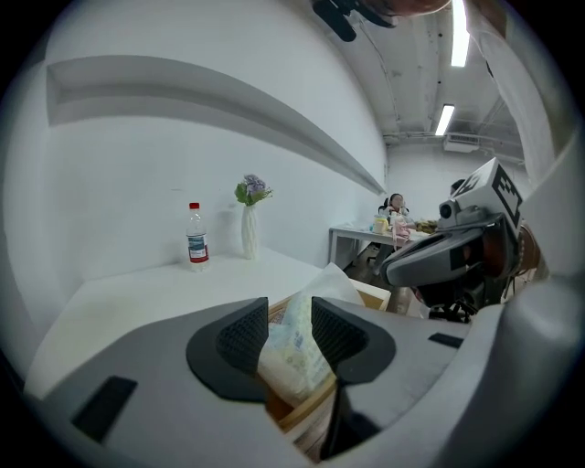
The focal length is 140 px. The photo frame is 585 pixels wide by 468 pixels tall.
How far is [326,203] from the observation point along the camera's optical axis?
1.241m

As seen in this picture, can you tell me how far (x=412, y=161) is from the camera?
3.014 metres

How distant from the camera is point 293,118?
652 mm

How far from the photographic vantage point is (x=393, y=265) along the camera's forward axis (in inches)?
4.22

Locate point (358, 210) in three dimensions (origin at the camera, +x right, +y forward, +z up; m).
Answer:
(1.041, 2.023, 0.347)

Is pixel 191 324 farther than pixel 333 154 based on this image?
No

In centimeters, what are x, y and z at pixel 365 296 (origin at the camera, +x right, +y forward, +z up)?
(12.6, 21.1, -11.1)

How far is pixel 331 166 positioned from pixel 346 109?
2.294 ft

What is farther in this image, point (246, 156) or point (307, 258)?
point (307, 258)

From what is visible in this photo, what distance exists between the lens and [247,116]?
55.7cm

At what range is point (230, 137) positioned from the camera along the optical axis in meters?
0.530

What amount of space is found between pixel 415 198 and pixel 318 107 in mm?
4182

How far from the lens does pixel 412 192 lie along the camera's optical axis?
3.193 meters

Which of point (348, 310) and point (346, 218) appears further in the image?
point (346, 218)

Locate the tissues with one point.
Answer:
(297,352)

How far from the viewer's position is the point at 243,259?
0.535m

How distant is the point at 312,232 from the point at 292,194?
380mm

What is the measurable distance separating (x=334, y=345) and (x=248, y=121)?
84.9 cm
